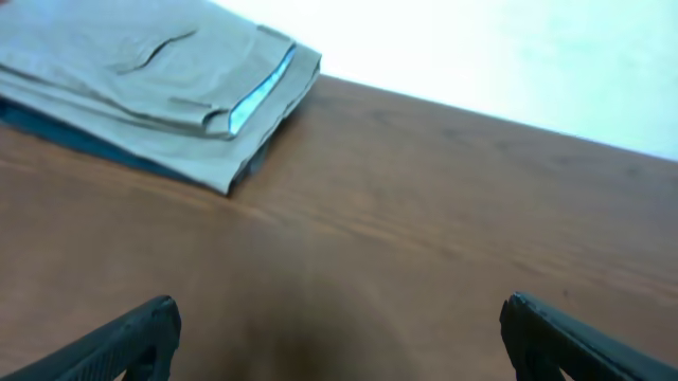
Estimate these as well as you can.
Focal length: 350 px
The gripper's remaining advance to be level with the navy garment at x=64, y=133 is 23.8 cm.
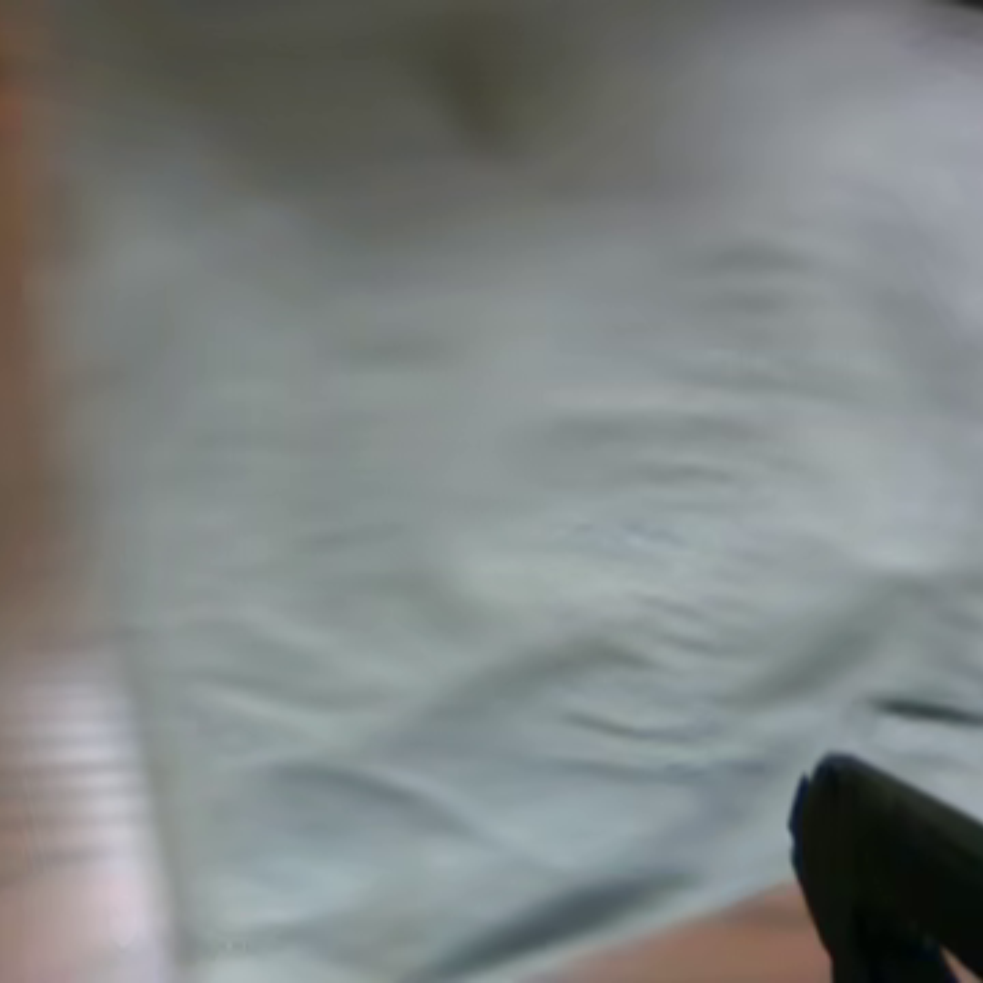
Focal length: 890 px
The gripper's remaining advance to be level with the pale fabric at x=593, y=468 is 14.9 cm.
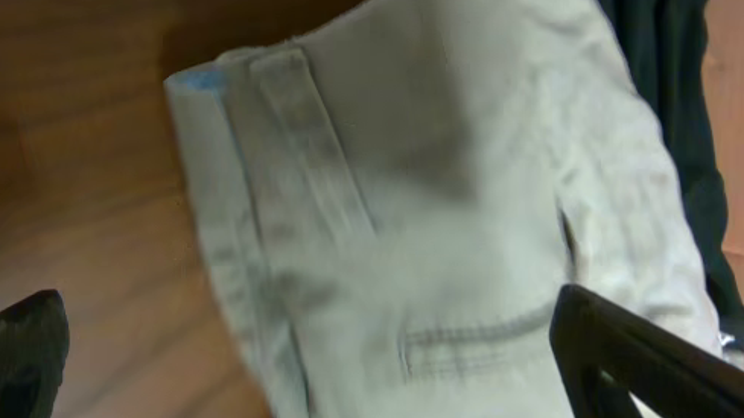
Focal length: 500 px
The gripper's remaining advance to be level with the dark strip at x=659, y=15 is 20.2 cm.
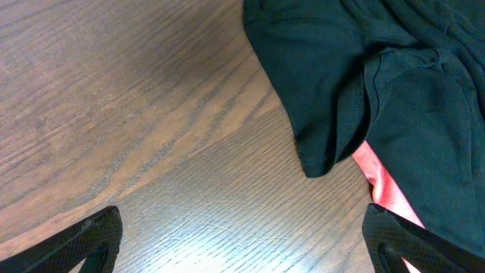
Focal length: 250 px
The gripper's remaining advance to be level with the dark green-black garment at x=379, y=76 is 16.9 cm.
